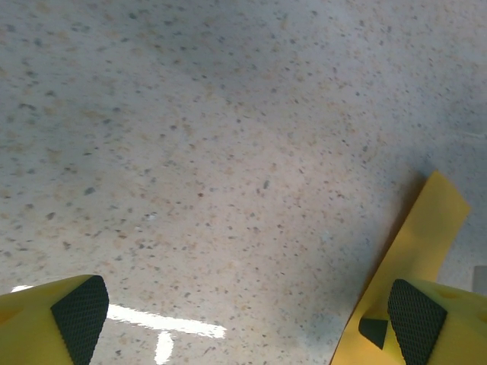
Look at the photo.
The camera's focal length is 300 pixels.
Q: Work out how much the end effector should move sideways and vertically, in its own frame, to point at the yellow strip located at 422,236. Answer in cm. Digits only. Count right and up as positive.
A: 15.4, -8.7
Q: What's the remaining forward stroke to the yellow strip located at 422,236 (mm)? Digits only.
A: 145
